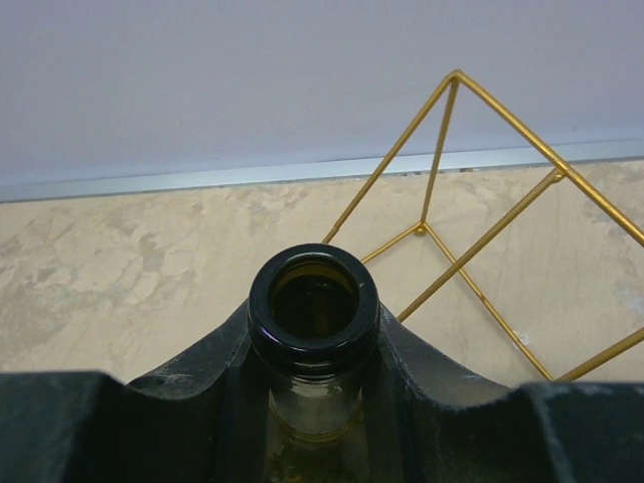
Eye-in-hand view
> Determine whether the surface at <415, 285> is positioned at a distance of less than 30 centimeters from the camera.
Nope.
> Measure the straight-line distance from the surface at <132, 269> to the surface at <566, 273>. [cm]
44.0 centimeters.
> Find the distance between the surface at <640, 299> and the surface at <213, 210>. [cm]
42.9 centimeters.
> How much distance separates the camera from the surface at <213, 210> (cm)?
48.7 centimeters.
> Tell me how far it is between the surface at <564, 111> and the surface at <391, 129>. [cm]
17.3 centimeters.
